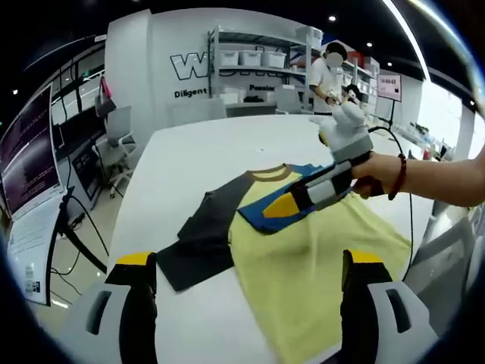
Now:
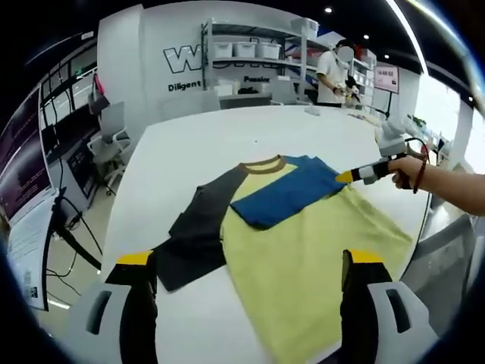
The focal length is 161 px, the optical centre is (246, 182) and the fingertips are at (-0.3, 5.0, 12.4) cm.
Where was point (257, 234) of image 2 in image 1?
[263, 238]
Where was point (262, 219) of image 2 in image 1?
[269, 224]
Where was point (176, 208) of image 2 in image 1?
[184, 212]
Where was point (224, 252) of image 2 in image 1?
[232, 255]
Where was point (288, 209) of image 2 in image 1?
[293, 215]
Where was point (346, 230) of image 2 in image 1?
[349, 235]
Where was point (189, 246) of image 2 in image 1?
[198, 248]
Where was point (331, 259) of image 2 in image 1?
[335, 263]
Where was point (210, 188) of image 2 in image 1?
[218, 194]
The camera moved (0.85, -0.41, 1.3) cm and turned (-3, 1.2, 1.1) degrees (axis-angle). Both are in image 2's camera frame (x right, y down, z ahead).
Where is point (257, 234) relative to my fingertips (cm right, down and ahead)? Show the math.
Same point in image 1: (263, 238)
Lens distortion: small
With the camera's turn undone = (263, 238) rotated by (3, -1.2, -1.1) degrees = (260, 228)
Disparity in y = 228 - 234 = -6 px, too small to triangulate
Depth by eye: about 26.4 cm
Right of the camera: about 1.9 cm
Down from the camera: about 9.0 cm
From the fingertips = (right, down, depth) - fingertips = (1.9, 9.0, 26.4) - (-0.3, 5.0, 12.4) = (2.2, 4.0, 14.0) cm
If I closed now, would that point be between the fingertips? no
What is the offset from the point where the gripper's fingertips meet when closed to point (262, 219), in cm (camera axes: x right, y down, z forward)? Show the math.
Same point in image 1: (269, 224)
Lens distortion: small
With the camera's turn undone = (269, 224) rotated by (3, -1.2, -1.1) degrees = (266, 215)
Disparity in x = 266 - 262 = 4 px, too small to triangulate
Depth by eye: about 28.6 cm
Right of the camera: about 3.0 cm
Down from the camera: about 6.8 cm
From the fingertips = (right, down, depth) - fingertips = (3.0, 6.8, 28.6) - (-0.3, 5.0, 12.4) = (3.3, 1.8, 16.2) cm
If I closed now, would that point be between the fingertips? no
